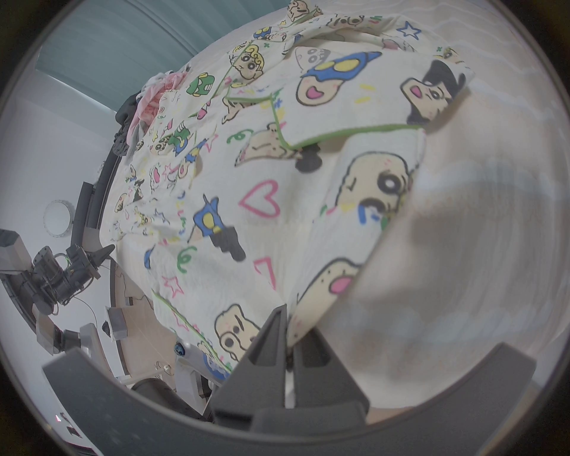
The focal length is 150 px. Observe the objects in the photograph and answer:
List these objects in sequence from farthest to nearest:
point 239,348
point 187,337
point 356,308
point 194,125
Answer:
point 194,125 → point 187,337 → point 239,348 → point 356,308

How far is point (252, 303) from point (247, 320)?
0.012 metres

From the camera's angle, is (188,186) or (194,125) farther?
(194,125)

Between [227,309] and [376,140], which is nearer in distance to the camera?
[376,140]

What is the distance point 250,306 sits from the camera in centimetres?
8.3

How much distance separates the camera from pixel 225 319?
8.9 centimetres

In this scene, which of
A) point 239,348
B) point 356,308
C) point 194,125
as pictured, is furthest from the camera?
point 194,125

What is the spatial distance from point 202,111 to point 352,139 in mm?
180

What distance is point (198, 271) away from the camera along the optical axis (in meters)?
0.099

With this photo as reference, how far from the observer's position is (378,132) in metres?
0.064

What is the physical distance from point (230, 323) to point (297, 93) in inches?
5.95

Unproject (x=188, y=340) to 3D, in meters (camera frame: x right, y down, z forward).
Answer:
(-0.090, 0.106, 0.109)

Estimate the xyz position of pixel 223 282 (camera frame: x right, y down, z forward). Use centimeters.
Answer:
(-4.0, 3.5, 9.2)

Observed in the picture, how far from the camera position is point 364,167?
0.203 feet

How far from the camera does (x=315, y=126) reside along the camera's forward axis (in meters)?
0.075

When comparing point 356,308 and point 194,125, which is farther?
point 194,125

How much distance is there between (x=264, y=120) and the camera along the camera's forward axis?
9.2 centimetres

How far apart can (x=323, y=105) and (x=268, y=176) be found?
2.04 inches

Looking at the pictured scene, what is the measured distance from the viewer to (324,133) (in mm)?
74

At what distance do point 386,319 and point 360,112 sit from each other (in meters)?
0.102

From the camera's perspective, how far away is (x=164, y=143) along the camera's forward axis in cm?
18.8

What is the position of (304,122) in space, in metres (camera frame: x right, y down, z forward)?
(0.012, -0.060, 0.078)

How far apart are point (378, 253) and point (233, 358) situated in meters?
0.114
